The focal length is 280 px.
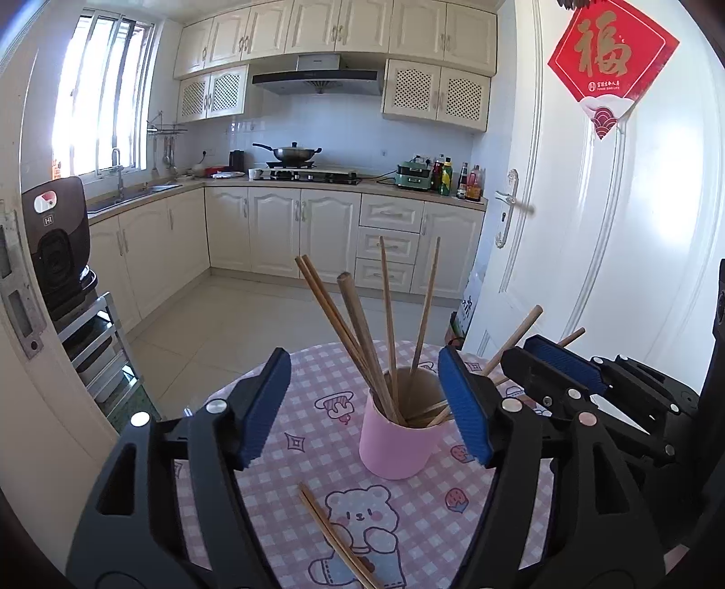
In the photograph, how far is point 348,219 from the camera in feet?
5.893

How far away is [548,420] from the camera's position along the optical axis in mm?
74

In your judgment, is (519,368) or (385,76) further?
(385,76)

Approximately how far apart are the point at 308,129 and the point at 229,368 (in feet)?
6.129

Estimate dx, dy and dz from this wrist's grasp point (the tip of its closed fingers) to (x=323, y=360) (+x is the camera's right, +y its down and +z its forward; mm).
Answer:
(-63, 88, 281)

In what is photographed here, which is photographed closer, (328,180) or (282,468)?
(282,468)

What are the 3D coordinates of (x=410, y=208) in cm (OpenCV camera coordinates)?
(28.6, -44.9, 172.6)

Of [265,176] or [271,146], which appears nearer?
[265,176]

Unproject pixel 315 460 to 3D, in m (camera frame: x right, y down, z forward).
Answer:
(-0.055, 0.200, 0.259)

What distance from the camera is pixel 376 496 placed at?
225mm

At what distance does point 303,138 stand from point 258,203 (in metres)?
0.724

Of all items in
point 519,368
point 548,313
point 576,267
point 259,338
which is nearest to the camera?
point 519,368

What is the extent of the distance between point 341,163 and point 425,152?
0.684m

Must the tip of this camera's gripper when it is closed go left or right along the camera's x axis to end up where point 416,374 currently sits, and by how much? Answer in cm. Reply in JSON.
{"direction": "right", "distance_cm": 5.1}

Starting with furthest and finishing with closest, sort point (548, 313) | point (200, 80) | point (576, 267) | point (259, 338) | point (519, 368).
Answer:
point (200, 80), point (259, 338), point (548, 313), point (576, 267), point (519, 368)

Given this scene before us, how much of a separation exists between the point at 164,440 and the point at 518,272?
83.0 centimetres

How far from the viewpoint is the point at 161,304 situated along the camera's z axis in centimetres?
148.1

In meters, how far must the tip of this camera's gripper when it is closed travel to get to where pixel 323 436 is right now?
0.224

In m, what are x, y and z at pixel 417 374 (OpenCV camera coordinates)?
(0.052, 0.094, 0.263)

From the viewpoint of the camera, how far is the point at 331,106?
76.44 inches

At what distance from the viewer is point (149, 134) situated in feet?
5.005

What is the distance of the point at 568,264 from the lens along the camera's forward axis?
1.632 ft

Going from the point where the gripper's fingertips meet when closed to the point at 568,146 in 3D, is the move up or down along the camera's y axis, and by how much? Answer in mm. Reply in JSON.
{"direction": "up", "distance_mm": 344}

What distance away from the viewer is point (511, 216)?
29.00 inches

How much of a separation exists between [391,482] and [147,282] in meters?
1.747

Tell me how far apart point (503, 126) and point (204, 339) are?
2.190 meters

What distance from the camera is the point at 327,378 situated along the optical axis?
0.381m
